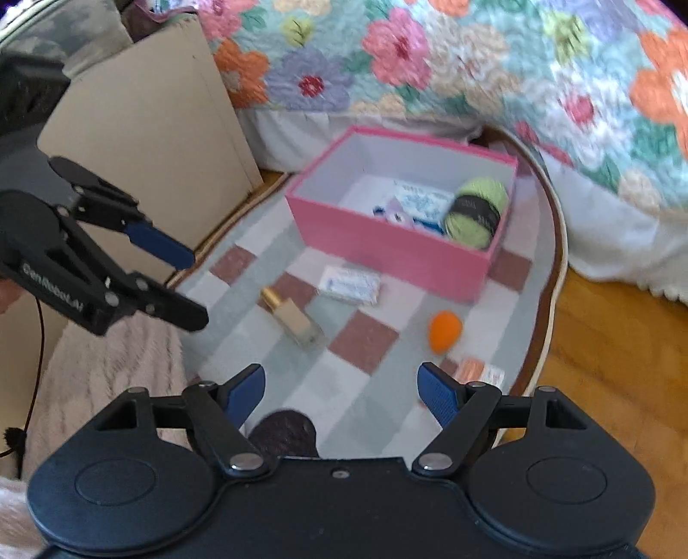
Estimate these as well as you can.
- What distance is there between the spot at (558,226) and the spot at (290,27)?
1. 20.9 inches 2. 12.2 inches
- 1
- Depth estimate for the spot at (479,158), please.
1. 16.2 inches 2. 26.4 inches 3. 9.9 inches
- 1
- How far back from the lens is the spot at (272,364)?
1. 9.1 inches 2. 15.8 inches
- 2
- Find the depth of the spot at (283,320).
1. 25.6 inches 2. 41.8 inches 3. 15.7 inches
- 3
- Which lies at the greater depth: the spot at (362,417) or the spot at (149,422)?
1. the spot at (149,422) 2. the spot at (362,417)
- 2
